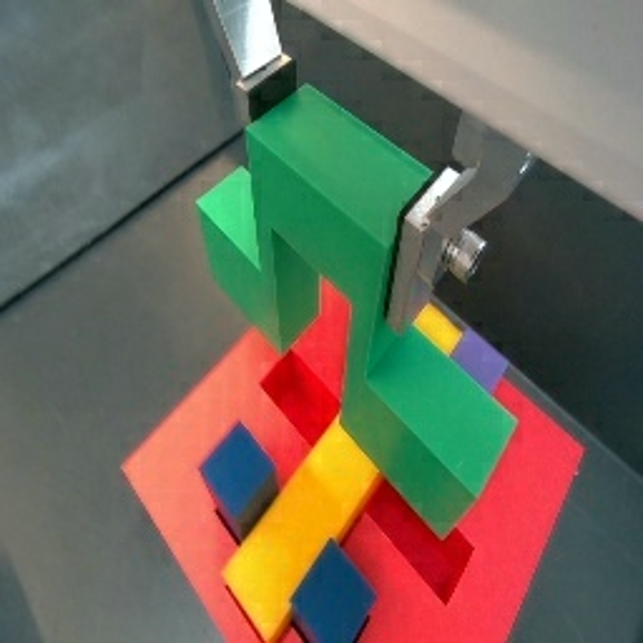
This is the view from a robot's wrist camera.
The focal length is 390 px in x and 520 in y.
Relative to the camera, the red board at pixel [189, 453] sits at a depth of 270 mm.
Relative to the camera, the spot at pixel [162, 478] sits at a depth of 262 mm.
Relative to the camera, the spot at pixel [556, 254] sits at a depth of 307 mm.
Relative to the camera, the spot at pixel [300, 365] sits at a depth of 316 mm.
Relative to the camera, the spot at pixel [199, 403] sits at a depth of 286 mm.
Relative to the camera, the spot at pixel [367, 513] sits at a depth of 281 mm.
